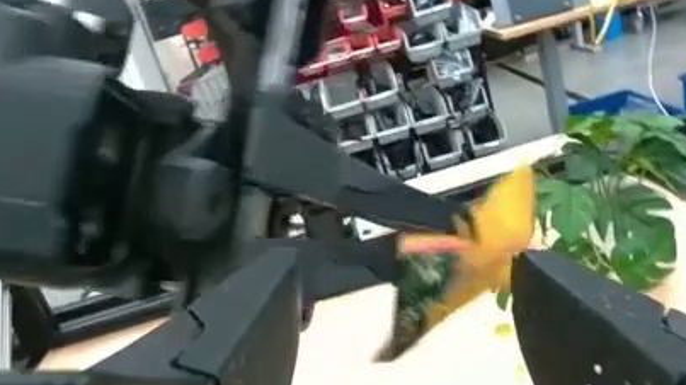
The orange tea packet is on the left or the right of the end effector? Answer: right
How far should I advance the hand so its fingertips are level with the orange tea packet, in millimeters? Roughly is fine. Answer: 40
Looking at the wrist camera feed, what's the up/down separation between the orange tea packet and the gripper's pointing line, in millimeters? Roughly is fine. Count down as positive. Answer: +25
